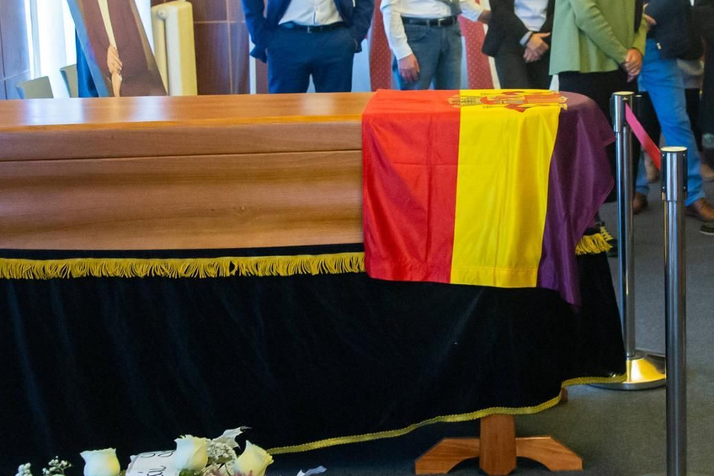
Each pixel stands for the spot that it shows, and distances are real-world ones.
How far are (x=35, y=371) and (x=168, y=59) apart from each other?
14.4 feet

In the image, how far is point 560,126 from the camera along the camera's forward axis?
2.77 metres

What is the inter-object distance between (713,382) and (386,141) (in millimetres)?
1391

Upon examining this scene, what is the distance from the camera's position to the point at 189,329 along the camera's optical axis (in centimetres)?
292

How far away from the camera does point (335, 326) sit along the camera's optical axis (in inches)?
115

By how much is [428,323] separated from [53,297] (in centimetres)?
84

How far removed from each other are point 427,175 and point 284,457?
84 cm

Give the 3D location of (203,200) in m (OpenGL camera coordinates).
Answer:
(-0.34, 0.09, -2.82)

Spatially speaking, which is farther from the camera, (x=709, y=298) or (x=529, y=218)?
(x=709, y=298)

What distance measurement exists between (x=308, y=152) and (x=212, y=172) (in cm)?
21

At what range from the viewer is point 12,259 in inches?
113

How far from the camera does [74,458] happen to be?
3.02 metres

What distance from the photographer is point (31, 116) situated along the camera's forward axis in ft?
9.88

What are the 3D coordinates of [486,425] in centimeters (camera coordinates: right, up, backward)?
(31, -44, -302)

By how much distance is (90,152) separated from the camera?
2789 mm

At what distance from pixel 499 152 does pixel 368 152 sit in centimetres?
29

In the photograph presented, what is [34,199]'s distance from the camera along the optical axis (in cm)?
283

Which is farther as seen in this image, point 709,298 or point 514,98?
point 709,298

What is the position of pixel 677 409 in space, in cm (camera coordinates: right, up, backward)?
(69, -37, -273)

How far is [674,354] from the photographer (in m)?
2.72
